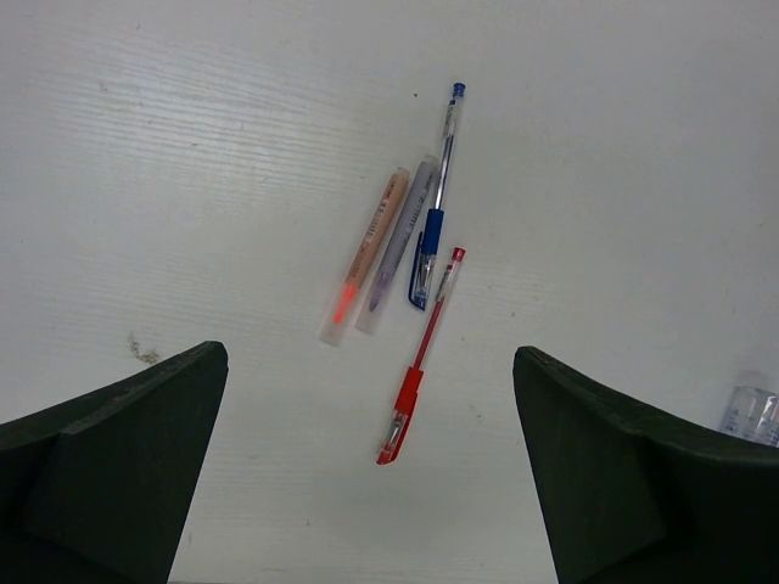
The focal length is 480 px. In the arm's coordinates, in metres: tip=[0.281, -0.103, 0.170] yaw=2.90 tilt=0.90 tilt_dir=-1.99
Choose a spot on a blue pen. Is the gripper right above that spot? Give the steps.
Blue pen: pixel (422, 268)
Spot straight below the gripper: (321, 325)
Error right in the picture ≈ 0.062 m
Error up in the picture ≈ 0.036 m
Picture right, in the arm's axes = (cos(yaw), sin(yaw)) = (cos(2.90), sin(2.90)) = (-0.971, 0.239)
Picture up, in the arm's axes = (-sin(yaw), cos(yaw)) = (-0.239, -0.971)
Move = error right × picture right + error up × picture up = 0.062 × (-0.971, 0.239) + 0.036 × (-0.239, -0.971) = (-0.069, -0.020) m
Target = tip + move = (0.281, -0.103) + (-0.069, -0.020) = (0.212, -0.123) m
Distance to move = √((-0.069)² + (-0.020)²) = 0.072 m
Lined up (within 0.02 m)? 0.072 ≥ 0.02, so no
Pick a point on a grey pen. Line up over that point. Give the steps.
Grey pen: pixel (426, 179)
Spot straight below the gripper: (321, 325)
Error right in the picture ≈ 0.064 m
Error up in the picture ≈ 0.093 m
Picture right, in the arm's axes = (cos(yaw), sin(yaw)) = (cos(2.90), sin(2.90)) = (-0.971, 0.239)
Picture up, in the arm's axes = (-sin(yaw), cos(yaw)) = (-0.239, -0.971)
Move = error right × picture right + error up × picture up = 0.064 × (-0.971, 0.239) + 0.093 × (-0.239, -0.971) = (-0.084, -0.075) m
Target = tip + move = (0.281, -0.103) + (-0.084, -0.075) = (0.197, -0.178) m
Distance to move = √((-0.084)² + (-0.075)²) = 0.113 m
Already lined up (within 0.02 m)? 0.113 ≥ 0.02, so no
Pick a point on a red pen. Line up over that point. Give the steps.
Red pen: pixel (407, 398)
Spot straight below the gripper: (321, 325)
Error right in the picture ≈ 0.054 m
Error up in the picture ≈ -0.047 m
Picture right, in the arm's axes = (cos(yaw), sin(yaw)) = (cos(2.90), sin(2.90)) = (-0.971, 0.239)
Picture up, in the arm's axes = (-sin(yaw), cos(yaw)) = (-0.239, -0.971)
Move = error right × picture right + error up × picture up = 0.054 × (-0.971, 0.239) + (-0.047) × (-0.239, -0.971) = (-0.041, 0.059) m
Target = tip + move = (0.281, -0.103) + (-0.041, 0.059) = (0.240, -0.044) m
Distance to move = √((-0.041)² + 0.059²) = 0.072 m
Already lined up (within 0.02 m)? 0.072 ≥ 0.02, so no
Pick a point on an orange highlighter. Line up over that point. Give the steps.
Orange highlighter: pixel (391, 201)
Spot straight below the gripper: (321, 325)
Error right in the picture ≈ 0.041 m
Error up in the picture ≈ 0.078 m
Picture right, in the arm's axes = (cos(yaw), sin(yaw)) = (cos(2.90), sin(2.90)) = (-0.971, 0.239)
Picture up, in the arm's axes = (-sin(yaw), cos(yaw)) = (-0.239, -0.971)
Move = error right × picture right + error up × picture up = 0.041 × (-0.971, 0.239) + 0.078 × (-0.239, -0.971) = (-0.058, -0.066) m
Target = tip + move = (0.281, -0.103) + (-0.058, -0.066) = (0.223, -0.169) m
Distance to move = √((-0.058)² + (-0.066)²) = 0.088 m
Already lined up (within 0.02 m)? 0.088 ≥ 0.02, so no
